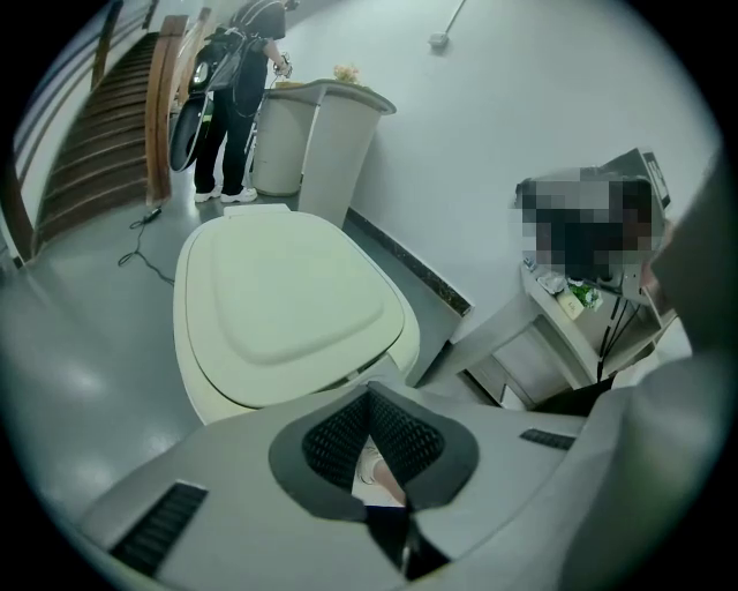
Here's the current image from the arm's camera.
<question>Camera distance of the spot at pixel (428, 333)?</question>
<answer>84.8 cm</answer>
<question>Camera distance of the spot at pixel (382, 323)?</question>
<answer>16.0 cm</answer>
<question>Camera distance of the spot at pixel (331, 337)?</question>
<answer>13.0 cm</answer>
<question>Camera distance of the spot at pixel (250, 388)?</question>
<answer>8.7 cm</answer>
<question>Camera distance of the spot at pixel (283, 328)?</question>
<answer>12.0 cm</answer>
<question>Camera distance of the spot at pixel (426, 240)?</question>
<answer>100.3 cm</answer>
